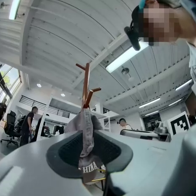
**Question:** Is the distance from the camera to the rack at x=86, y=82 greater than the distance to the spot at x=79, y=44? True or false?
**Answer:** False.

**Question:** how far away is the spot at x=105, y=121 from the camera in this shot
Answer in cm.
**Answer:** That's 516.2 centimeters.

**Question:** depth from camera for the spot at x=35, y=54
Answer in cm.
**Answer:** 105.7 centimeters or so.

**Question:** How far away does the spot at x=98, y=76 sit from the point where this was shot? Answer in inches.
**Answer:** I'd say 80.0 inches.

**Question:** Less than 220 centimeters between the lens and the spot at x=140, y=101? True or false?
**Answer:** False.

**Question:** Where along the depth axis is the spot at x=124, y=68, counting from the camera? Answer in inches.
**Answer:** Around 56.6 inches.

